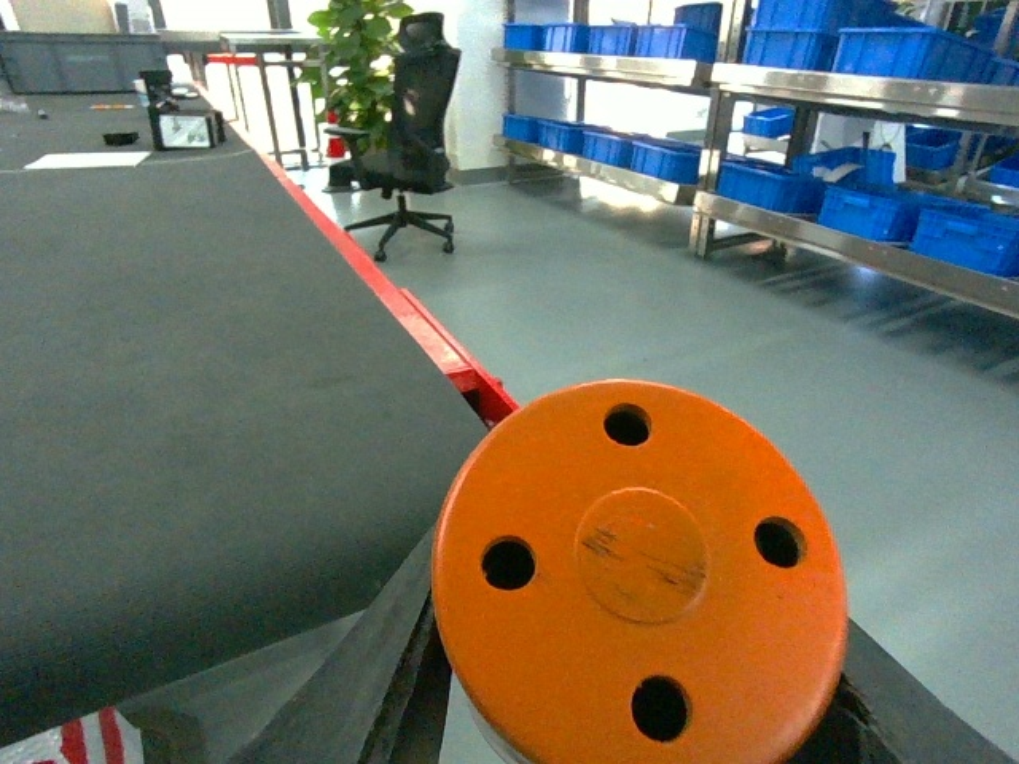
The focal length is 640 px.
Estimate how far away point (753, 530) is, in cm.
6.8
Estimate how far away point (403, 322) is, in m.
0.699
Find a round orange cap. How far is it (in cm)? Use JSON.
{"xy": [637, 557], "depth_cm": 6.6}
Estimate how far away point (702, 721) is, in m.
0.061
